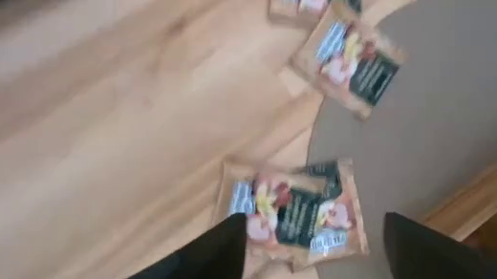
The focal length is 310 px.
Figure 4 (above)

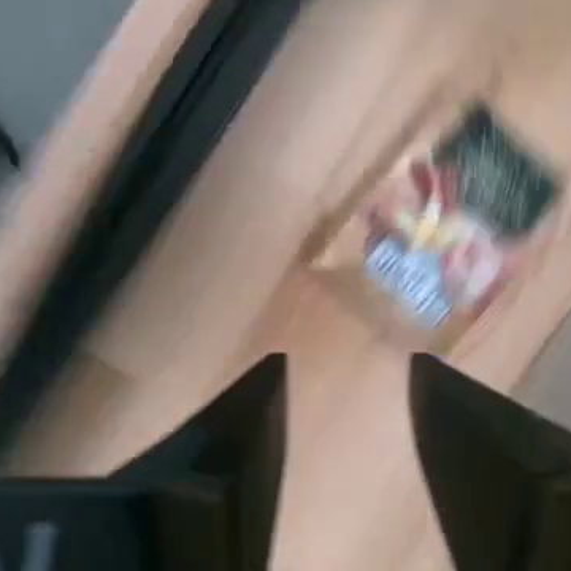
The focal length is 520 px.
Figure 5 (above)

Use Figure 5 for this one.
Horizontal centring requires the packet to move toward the left.
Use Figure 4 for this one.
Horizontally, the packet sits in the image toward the right.
